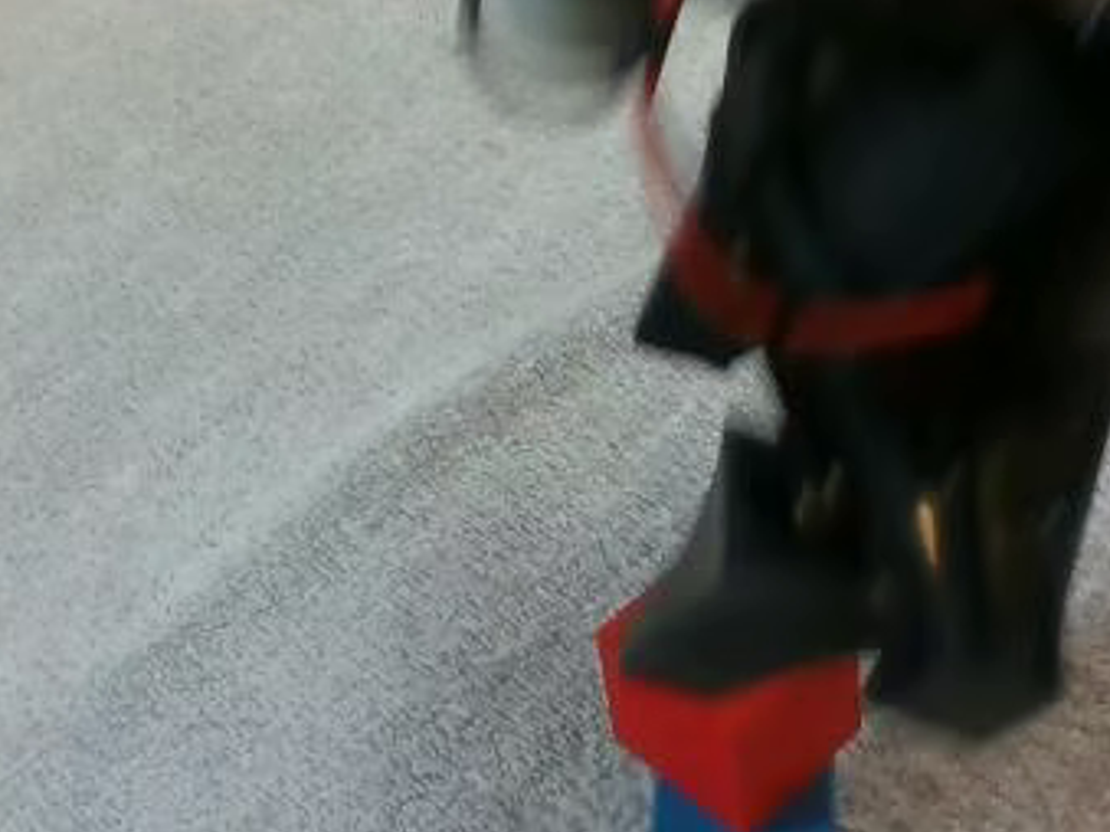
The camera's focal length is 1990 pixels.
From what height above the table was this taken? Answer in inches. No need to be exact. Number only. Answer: 16
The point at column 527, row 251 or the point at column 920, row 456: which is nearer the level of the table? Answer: point at column 527, row 251
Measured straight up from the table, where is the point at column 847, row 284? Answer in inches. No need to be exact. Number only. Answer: 9
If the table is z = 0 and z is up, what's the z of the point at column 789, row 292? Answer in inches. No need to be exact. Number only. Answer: 8
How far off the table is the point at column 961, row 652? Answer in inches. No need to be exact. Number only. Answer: 8
